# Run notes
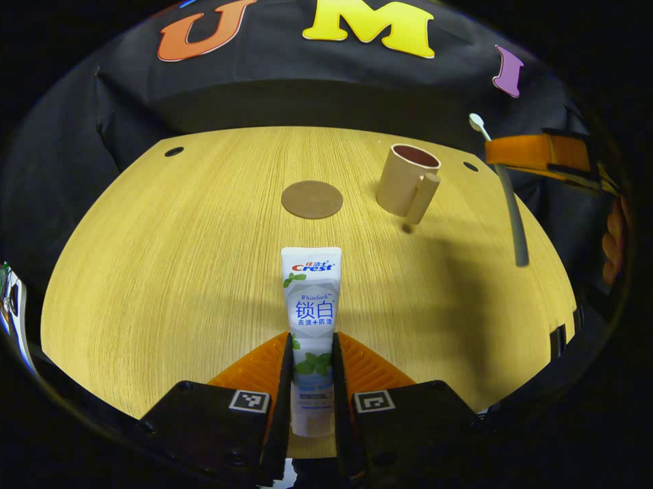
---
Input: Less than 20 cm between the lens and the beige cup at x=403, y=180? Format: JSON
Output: {"answer": false}
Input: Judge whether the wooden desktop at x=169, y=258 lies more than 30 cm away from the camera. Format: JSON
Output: {"answer": false}
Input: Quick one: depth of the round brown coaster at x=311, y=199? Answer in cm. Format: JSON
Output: {"answer_cm": 31.6}
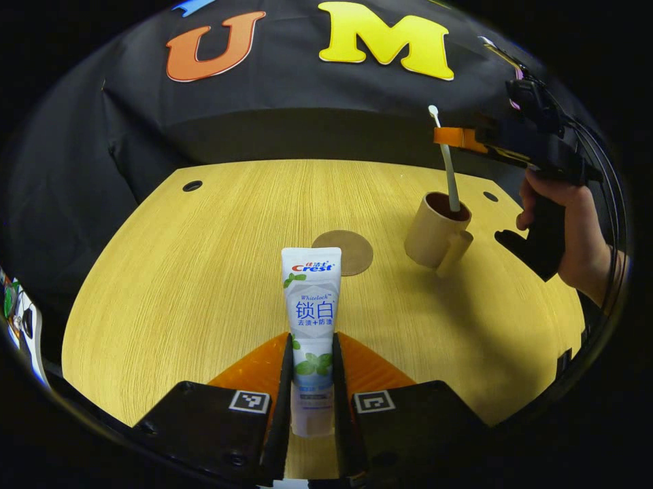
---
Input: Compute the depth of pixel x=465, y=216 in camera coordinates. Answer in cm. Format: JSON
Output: {"answer_cm": 26.7}
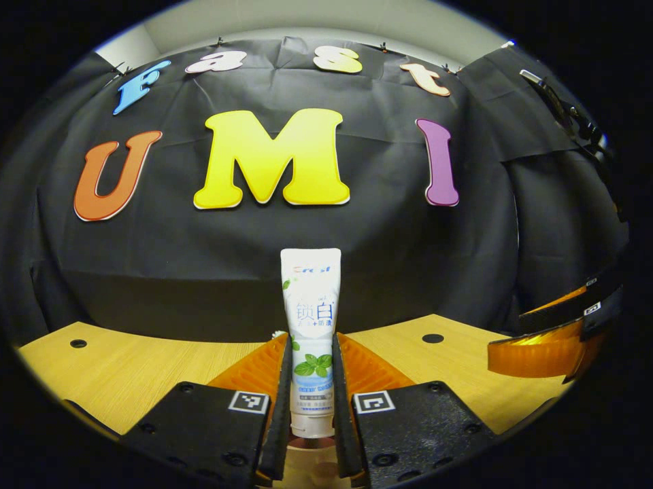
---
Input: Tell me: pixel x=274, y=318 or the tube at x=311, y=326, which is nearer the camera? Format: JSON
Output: {"answer": "tube at x=311, y=326"}
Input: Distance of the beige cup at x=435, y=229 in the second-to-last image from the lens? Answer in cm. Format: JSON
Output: {"answer_cm": 26.7}
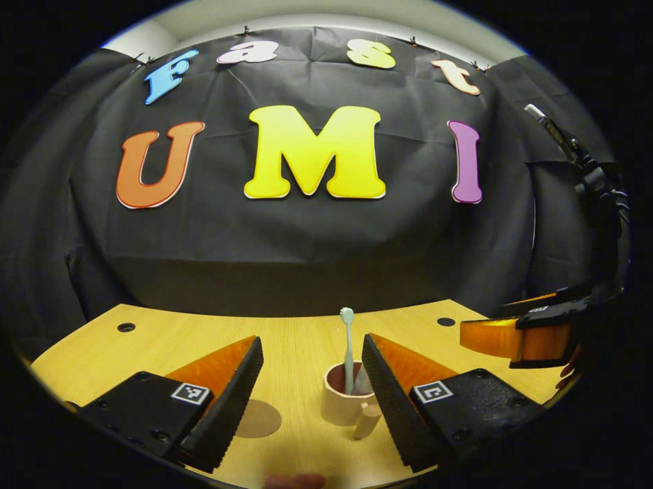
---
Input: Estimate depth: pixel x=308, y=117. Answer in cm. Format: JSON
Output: {"answer_cm": 46.9}
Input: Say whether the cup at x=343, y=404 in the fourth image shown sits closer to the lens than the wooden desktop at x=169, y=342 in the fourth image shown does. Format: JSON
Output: {"answer": true}
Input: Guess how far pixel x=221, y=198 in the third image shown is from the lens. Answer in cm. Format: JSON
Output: {"answer_cm": 41.4}
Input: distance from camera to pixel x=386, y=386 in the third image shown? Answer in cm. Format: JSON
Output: {"answer_cm": 7.4}
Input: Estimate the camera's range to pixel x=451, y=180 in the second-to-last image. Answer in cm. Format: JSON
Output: {"answer_cm": 53.7}
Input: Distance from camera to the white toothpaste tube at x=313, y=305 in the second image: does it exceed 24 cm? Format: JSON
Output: {"answer": false}
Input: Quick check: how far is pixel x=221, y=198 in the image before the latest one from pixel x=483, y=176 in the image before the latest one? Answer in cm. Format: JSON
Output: {"answer_cm": 77.9}
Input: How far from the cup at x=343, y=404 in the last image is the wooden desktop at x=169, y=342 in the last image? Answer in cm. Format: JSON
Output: {"answer_cm": 38.4}
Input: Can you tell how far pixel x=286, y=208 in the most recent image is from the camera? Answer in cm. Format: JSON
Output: {"answer_cm": 49.8}
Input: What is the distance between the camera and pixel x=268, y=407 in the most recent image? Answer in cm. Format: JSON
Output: {"answer_cm": 21.5}
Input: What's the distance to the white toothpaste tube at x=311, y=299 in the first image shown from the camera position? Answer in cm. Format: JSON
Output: {"answer_cm": 12.4}
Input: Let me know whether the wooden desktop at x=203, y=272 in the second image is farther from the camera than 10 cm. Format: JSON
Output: {"answer": true}
